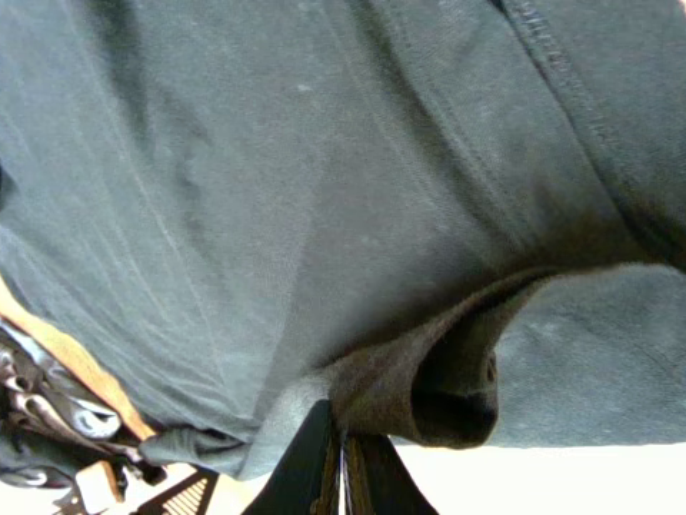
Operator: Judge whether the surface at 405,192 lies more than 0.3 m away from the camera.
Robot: no
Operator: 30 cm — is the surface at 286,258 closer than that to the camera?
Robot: yes
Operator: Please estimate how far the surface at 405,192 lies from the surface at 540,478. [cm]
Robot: 13.6 cm
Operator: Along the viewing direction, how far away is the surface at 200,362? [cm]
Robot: 32.2 cm
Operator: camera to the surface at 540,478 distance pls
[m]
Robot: 0.190 m
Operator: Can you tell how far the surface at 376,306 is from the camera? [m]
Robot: 0.180 m
